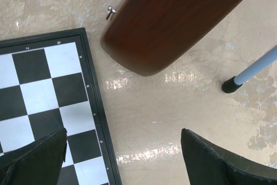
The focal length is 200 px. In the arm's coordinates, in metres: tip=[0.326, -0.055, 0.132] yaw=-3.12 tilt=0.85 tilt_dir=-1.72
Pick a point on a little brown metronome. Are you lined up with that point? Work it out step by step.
Little brown metronome: pixel (166, 26)
Spot straight below the gripper: (110, 118)
Gap right in the picture: about 0.031 m
Gap up in the picture: about 0.079 m
Picture right, in the arm's axes = (cos(yaw), sin(yaw)) = (cos(-3.12), sin(-3.12)) = (-1.000, -0.022)
Picture up, in the arm's axes = (-sin(yaw), cos(yaw)) = (0.022, -1.000)
Move = gap right * picture right + gap up * picture up = 0.031 * (-1.000, -0.022) + 0.079 * (0.022, -1.000) = (-0.029, -0.080) m
New position = tip + move = (0.326, -0.055) + (-0.029, -0.080) = (0.297, -0.135) m
Distance to move = sqrt((-0.029)^2 + (-0.080)^2) = 0.085 m
Lined up (within 0.02 m)? 0.085 >= 0.02, so no
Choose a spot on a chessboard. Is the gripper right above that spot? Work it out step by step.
Chessboard: pixel (6, 104)
Spot straight below the gripper: (110, 118)
Gap right in the picture: about -0.120 m
Gap up in the picture: about 0.020 m
Picture right, in the arm's axes = (cos(yaw), sin(yaw)) = (cos(-3.12), sin(-3.12)) = (-1.000, -0.022)
Picture up, in the arm's axes = (-sin(yaw), cos(yaw)) = (0.022, -1.000)
Move = gap right * picture right + gap up * picture up = -0.120 * (-1.000, -0.022) + 0.020 * (0.022, -1.000) = (0.120, -0.017) m
New position = tip + move = (0.326, -0.055) + (0.120, -0.017) = (0.446, -0.072) m
Distance to move = sqrt(0.120^2 + (-0.017)^2) = 0.121 m
Lined up (within 0.02 m)? 0.121 >= 0.02, so no
